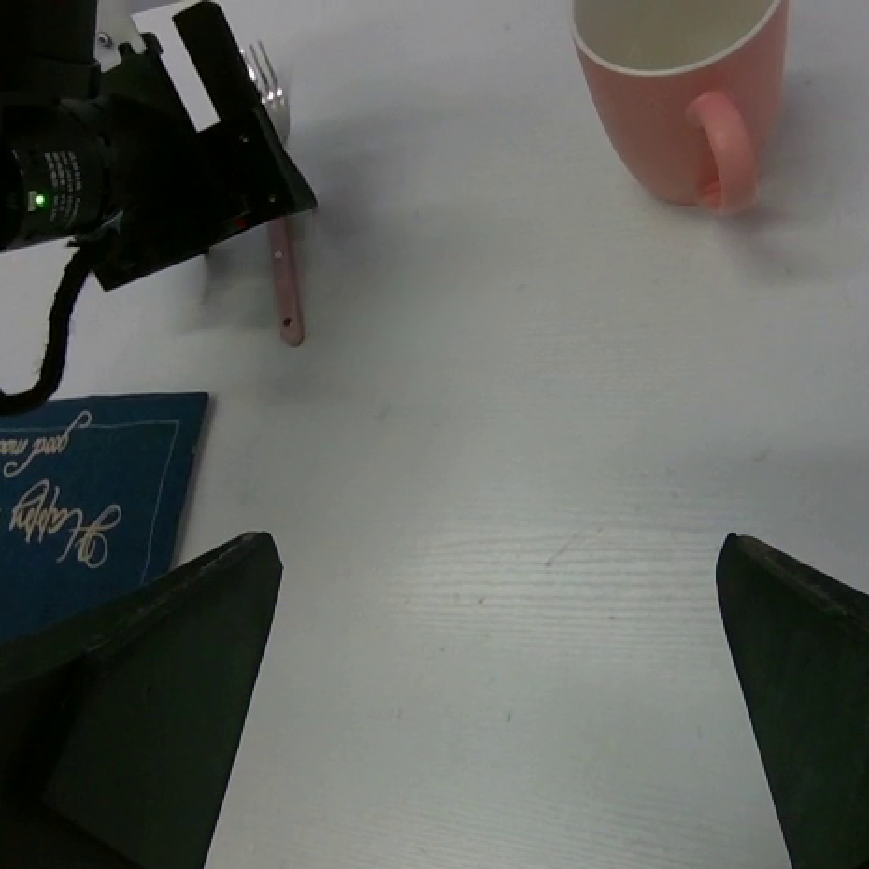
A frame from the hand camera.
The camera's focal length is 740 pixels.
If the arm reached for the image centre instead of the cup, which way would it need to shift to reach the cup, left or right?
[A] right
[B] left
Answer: A
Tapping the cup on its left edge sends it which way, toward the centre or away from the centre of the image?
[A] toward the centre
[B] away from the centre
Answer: B
